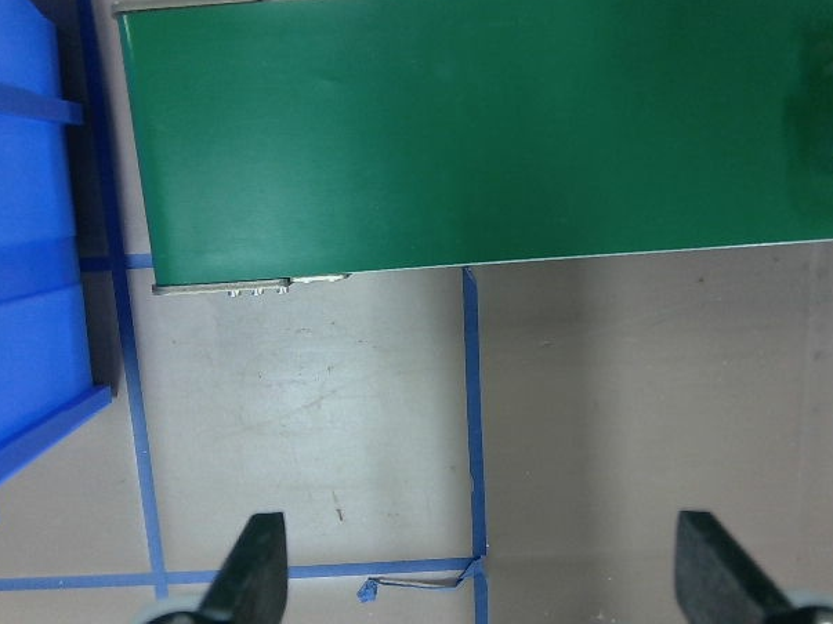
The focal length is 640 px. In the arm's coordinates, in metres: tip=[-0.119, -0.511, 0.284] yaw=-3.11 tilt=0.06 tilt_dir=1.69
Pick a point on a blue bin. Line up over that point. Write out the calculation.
Blue bin: at (44, 395)
Going straight down, the gripper lands at: (453, 311)
Offset right in the image: about -0.247 m
Offset up in the image: about -0.035 m
Image right, in the arm's axes = (cos(yaw), sin(yaw)) = (cos(-3.11), sin(-3.11)) = (-1.000, -0.032)
Image up, in the arm's axes = (-sin(yaw), cos(yaw)) = (0.032, -1.000)
Move = offset right * image right + offset up * image up = -0.247 * (-1.000, -0.032) + (-0.035) * (0.032, -1.000) = (0.246, 0.043) m
Target = tip + move = (-0.119, -0.511) + (0.246, 0.043) = (0.127, -0.468) m
Distance to move = sqrt(0.246^2 + 0.043^2) = 0.250 m
Lined up already (within 0.02 m)? 0.250 >= 0.02, so no
